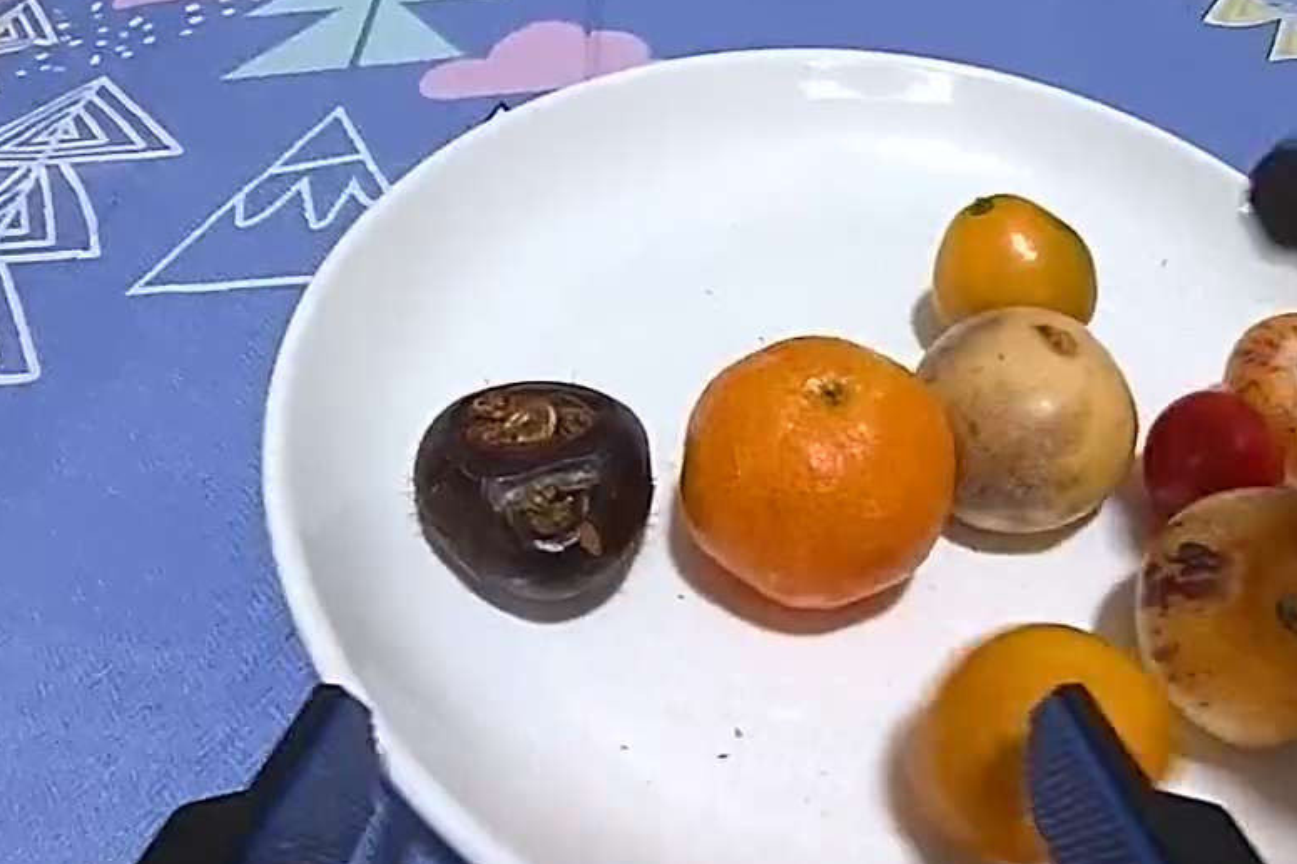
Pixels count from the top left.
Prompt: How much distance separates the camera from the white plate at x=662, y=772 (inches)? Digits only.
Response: 6.3

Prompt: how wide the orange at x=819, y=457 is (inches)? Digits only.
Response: 1.8

